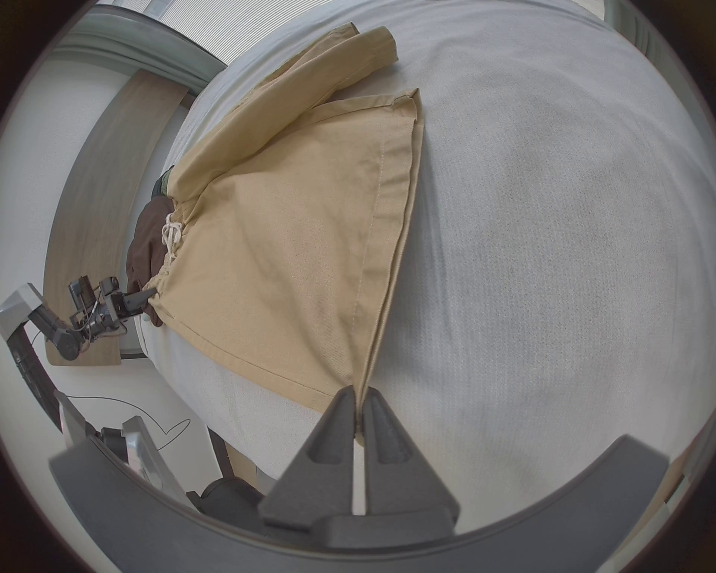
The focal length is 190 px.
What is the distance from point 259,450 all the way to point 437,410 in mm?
212

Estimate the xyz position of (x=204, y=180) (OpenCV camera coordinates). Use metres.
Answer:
(-0.220, -0.153, 0.210)

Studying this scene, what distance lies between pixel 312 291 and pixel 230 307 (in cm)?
11.5

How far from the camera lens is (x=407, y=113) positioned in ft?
0.376

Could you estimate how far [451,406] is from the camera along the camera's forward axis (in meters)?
0.099

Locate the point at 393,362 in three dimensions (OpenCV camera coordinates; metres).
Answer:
(0.023, 0.048, 0.117)

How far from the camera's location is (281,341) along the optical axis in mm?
147

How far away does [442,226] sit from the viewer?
11.0 centimetres

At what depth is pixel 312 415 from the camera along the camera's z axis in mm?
141

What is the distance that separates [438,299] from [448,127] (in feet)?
0.408

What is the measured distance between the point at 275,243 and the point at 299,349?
0.293 feet

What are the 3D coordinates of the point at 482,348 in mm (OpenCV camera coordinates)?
(71, 35, 95)

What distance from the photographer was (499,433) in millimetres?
83

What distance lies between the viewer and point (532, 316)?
0.274ft

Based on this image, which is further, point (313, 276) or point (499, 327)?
point (313, 276)

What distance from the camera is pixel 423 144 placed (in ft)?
0.379

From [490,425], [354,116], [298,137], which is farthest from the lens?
[298,137]

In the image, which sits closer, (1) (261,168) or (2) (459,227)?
(2) (459,227)

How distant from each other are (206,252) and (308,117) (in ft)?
0.698

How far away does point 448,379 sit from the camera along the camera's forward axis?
10.1cm

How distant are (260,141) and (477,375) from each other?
29.5 cm

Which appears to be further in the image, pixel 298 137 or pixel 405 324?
pixel 298 137

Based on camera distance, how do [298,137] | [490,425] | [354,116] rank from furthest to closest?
1. [298,137]
2. [354,116]
3. [490,425]
